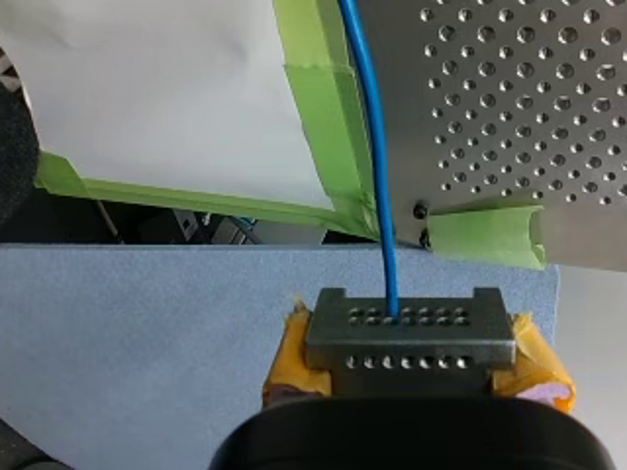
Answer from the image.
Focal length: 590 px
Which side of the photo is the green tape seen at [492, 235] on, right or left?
Right
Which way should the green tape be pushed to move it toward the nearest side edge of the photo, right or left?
Right
